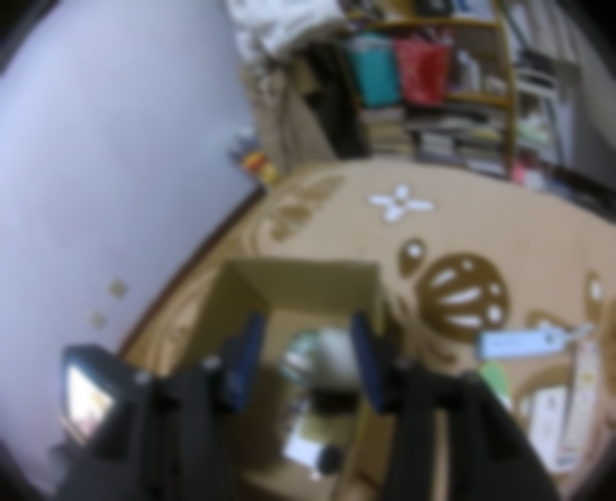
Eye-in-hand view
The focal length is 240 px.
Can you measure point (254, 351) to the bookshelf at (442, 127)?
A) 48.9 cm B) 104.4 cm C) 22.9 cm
B
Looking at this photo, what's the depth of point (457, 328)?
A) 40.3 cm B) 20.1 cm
B
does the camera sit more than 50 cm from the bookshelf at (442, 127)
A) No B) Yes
B
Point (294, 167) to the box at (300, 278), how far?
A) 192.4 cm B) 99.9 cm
B
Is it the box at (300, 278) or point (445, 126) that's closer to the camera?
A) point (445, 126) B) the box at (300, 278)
B
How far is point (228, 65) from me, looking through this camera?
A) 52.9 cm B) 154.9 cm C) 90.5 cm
C
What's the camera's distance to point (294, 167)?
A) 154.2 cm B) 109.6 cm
B
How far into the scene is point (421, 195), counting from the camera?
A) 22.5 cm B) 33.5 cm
B
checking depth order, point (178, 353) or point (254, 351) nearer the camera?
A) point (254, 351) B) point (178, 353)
A
